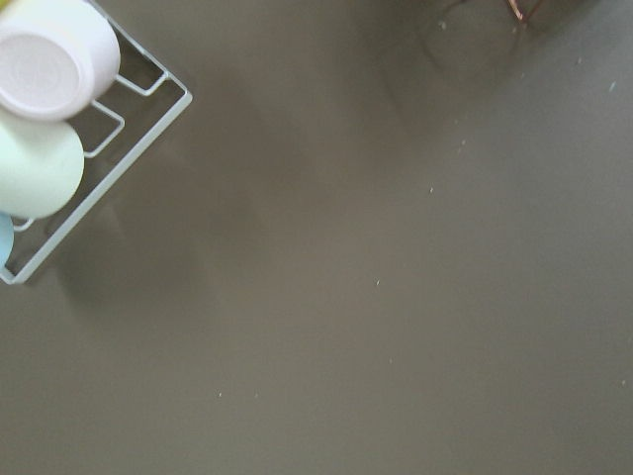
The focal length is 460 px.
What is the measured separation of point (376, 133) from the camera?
1.282ft

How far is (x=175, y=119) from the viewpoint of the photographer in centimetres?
40.2

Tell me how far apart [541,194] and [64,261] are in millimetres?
410

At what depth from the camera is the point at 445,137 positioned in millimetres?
387

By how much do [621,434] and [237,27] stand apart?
466 mm

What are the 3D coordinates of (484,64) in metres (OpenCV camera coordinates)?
(0.141, -0.148, 0.389)

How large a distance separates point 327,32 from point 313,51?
22 mm

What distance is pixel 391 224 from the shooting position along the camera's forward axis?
1.264 ft

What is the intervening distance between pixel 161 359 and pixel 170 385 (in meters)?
0.02

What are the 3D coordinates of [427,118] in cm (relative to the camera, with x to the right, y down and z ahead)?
(9.4, -10.3, 38.9)

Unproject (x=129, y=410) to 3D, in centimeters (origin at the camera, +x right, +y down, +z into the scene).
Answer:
(-16.0, 14.4, 39.0)

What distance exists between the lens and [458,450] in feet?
1.22

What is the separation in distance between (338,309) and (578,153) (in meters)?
0.24

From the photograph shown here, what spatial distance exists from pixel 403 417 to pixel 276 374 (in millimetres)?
109

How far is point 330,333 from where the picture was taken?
383 millimetres

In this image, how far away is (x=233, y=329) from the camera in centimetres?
38.9

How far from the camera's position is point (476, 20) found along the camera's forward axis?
0.39 m

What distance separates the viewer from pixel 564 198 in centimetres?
37.8
